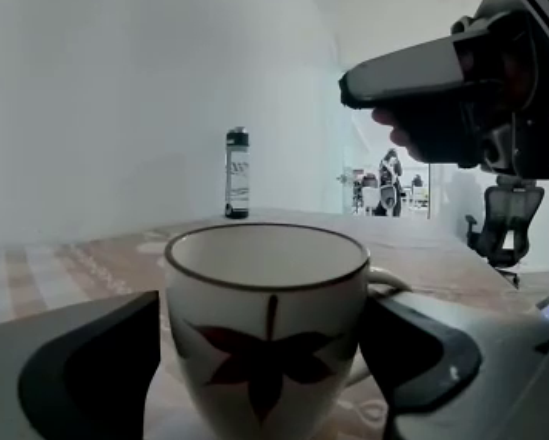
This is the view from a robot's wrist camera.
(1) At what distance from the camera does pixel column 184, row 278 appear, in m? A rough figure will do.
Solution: 0.08
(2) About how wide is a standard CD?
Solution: About 12 centimetres.
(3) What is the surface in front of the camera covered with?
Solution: It looks like a patterned tablecloth with pinkish-brown and pale areas.
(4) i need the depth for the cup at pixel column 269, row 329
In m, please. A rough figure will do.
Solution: 0.07
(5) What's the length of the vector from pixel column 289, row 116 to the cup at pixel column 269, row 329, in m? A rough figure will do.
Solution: 1.11
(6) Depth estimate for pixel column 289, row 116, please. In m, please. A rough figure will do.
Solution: 1.04
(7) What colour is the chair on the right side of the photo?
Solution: The chair is black.
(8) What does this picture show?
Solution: A mug with a dark flower design sits between two gripper fingers on a table, with a clear bottle behind it, another gripper-like device at the upper right, and a room with an office chair in the background.
